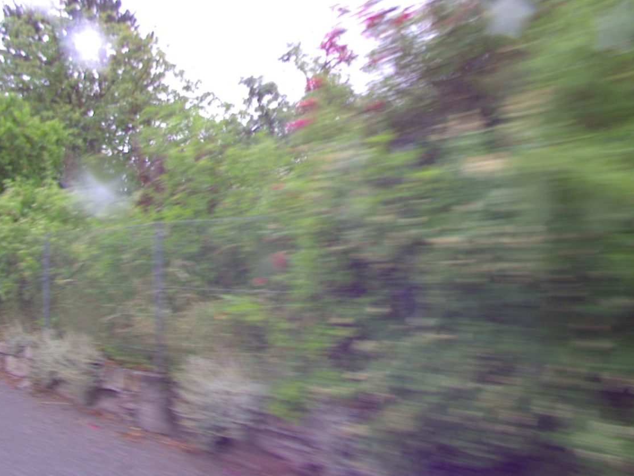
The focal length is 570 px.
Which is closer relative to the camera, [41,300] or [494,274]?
[494,274]

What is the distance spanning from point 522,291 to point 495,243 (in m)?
0.30

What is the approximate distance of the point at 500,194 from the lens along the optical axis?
2629 mm

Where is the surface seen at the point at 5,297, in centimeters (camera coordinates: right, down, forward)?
(-361, 66, 662)

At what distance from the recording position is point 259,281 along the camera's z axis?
565cm

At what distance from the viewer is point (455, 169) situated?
8.82 feet

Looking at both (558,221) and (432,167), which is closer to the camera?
(558,221)

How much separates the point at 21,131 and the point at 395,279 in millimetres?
10946

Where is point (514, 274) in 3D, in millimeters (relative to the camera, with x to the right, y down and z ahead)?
(793, 144, 2260)

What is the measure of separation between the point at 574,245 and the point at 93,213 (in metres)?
5.85

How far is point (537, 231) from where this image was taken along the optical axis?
2.47m

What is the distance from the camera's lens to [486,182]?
2682mm

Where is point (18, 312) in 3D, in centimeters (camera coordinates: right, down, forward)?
(-410, 99, 783)

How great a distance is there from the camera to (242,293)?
17.3 feet

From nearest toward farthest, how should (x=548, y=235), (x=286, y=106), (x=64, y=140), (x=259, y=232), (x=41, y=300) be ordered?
1. (x=548, y=235)
2. (x=286, y=106)
3. (x=259, y=232)
4. (x=41, y=300)
5. (x=64, y=140)

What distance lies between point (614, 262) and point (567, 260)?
19cm

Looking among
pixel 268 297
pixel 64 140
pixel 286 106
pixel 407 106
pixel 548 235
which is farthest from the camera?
pixel 64 140

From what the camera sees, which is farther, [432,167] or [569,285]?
[432,167]

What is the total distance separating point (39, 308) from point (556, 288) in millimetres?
6155

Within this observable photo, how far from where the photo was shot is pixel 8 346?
11.9 metres

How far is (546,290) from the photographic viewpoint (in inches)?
93.0

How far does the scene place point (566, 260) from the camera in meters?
2.18

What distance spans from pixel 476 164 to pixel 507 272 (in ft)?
1.98
